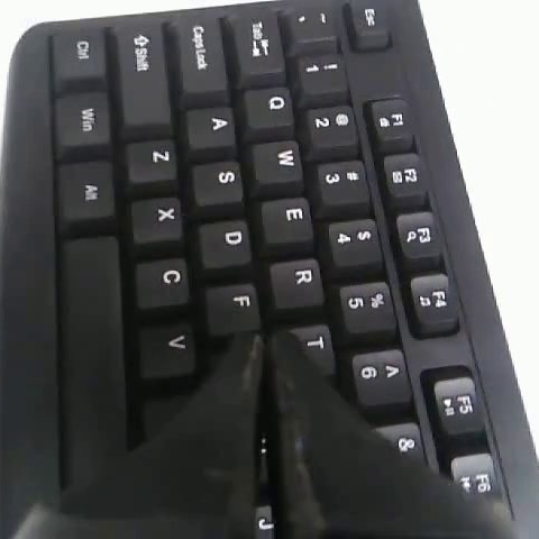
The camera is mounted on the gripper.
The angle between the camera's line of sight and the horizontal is 75 degrees.
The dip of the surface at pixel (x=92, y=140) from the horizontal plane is 5 degrees.
